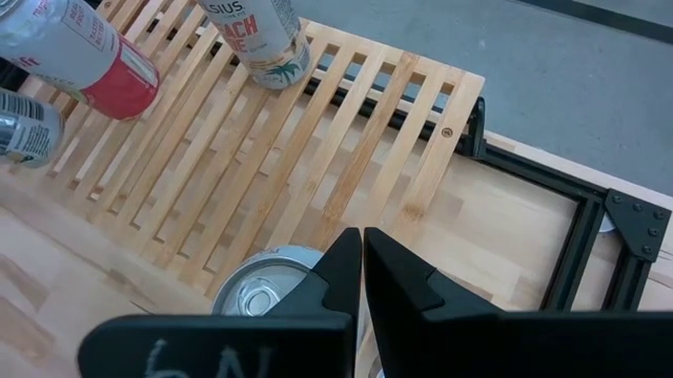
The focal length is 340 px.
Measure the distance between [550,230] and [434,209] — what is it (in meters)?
0.13

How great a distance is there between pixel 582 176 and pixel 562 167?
2.3 centimetres

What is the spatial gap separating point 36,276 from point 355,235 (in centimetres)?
58.4

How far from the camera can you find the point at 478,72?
4.401 ft

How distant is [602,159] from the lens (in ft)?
3.89

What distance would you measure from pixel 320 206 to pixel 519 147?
0.28 m

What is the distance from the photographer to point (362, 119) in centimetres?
31.0

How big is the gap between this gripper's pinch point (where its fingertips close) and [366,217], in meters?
0.15

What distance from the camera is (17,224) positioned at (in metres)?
0.51

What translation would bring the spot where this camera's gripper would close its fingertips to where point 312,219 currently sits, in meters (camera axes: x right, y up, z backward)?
(-0.028, -0.009, -0.167)

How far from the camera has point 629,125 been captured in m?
1.20

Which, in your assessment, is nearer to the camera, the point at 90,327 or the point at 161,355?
the point at 161,355

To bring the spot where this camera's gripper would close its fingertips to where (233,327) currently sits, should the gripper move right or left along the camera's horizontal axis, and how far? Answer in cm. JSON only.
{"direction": "left", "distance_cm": 2.1}

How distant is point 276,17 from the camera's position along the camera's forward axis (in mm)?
227

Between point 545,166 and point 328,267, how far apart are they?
405 millimetres

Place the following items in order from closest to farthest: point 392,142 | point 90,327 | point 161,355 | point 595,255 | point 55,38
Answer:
point 161,355 < point 55,38 < point 392,142 < point 595,255 < point 90,327

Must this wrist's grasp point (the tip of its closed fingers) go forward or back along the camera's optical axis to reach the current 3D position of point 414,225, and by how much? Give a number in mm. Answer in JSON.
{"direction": "forward", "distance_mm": 143}

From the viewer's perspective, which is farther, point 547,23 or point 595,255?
point 547,23

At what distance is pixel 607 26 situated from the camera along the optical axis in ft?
4.32

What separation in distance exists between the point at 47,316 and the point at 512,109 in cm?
142.0

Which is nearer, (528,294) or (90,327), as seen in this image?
(528,294)

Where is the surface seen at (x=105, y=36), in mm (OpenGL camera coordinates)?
(-169, 111, -249)

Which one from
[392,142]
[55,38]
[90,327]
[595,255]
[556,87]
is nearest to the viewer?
[55,38]

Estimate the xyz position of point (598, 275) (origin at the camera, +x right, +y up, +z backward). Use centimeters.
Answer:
(28.5, -9.7, -36.4)

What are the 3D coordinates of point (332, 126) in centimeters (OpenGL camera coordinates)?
(-0.1, 4.9, -28.2)

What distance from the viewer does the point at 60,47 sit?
22.6cm

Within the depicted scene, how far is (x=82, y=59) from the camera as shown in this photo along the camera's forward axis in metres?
0.24
